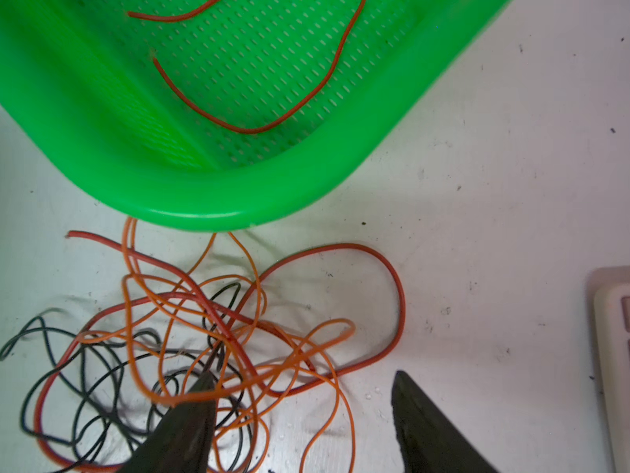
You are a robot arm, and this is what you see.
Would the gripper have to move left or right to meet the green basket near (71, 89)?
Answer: left
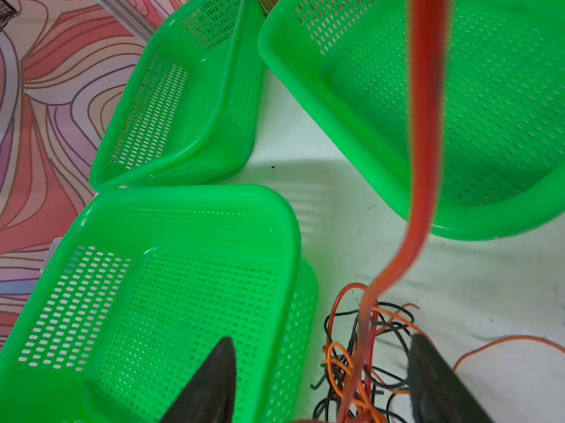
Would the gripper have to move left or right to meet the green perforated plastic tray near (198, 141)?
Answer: left
